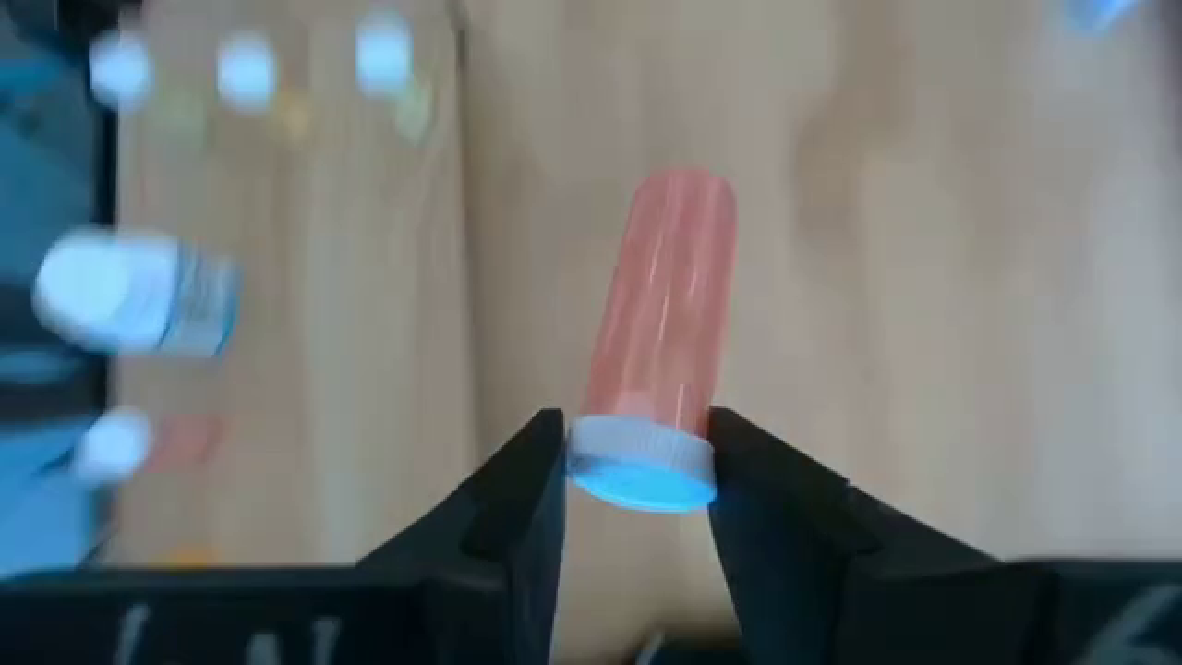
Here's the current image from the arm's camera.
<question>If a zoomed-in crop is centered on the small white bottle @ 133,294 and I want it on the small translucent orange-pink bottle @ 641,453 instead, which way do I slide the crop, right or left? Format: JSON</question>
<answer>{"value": "right"}</answer>
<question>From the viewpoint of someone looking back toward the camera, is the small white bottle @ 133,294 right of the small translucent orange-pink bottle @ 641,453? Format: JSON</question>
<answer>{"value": "yes"}</answer>
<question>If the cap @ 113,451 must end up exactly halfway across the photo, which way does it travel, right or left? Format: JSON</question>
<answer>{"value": "right"}</answer>
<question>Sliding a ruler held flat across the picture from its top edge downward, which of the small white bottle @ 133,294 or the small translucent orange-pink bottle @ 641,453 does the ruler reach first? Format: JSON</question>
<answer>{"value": "the small white bottle"}</answer>
